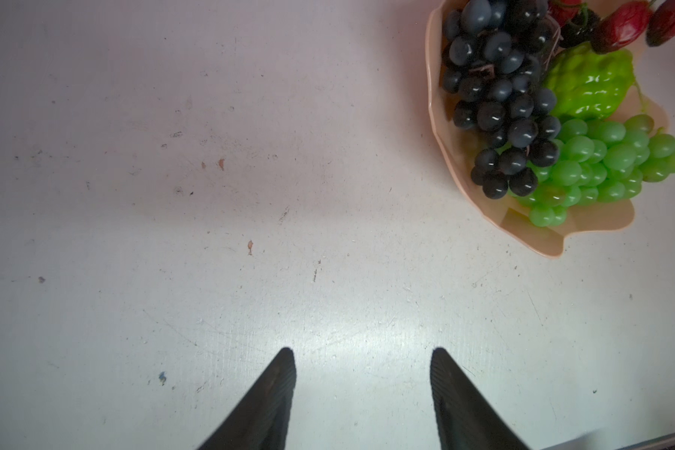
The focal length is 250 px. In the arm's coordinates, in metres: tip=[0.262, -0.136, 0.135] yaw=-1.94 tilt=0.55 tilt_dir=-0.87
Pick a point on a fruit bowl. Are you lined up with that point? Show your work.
Fruit bowl: pixel (601, 216)
Going straight down, the gripper lands at: (316, 287)
Error right in the picture ≈ 0.251 m
Error up in the picture ≈ 0.056 m
Picture right, in the arm's axes = (cos(yaw), sin(yaw)) = (cos(-1.94), sin(-1.94)) = (-0.361, -0.933)
Picture up, in the arm's axes = (-sin(yaw), cos(yaw)) = (0.933, -0.361)
Move = error right × picture right + error up × picture up = 0.251 × (-0.361, -0.933) + 0.056 × (0.933, -0.361) = (-0.038, -0.254) m
New position = tip + move = (0.262, -0.136) + (-0.038, -0.254) = (0.224, -0.390) m
Length of the move = √((-0.038)² + (-0.254)²) = 0.257 m
Lined up (within 0.02 m)? 0.257 ≥ 0.02, so no
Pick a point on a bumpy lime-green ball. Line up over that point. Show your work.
Bumpy lime-green ball: pixel (591, 80)
Going straight down, the gripper lands at: (316, 287)
Error right in the picture ≈ 0.206 m
Error up in the picture ≈ 0.157 m
Picture right, in the arm's axes = (cos(yaw), sin(yaw)) = (cos(-1.94), sin(-1.94)) = (-0.361, -0.933)
Picture up, in the arm's axes = (-sin(yaw), cos(yaw)) = (0.933, -0.361)
Move = error right × picture right + error up × picture up = 0.206 × (-0.361, -0.933) + 0.157 × (0.933, -0.361) = (0.072, -0.249) m
New position = tip + move = (0.262, -0.136) + (0.072, -0.249) = (0.334, -0.385) m
Length of the move = √(0.072² + (-0.249)²) = 0.259 m
Lined up to begin with (within 0.02 m)? 0.259 ≥ 0.02, so no
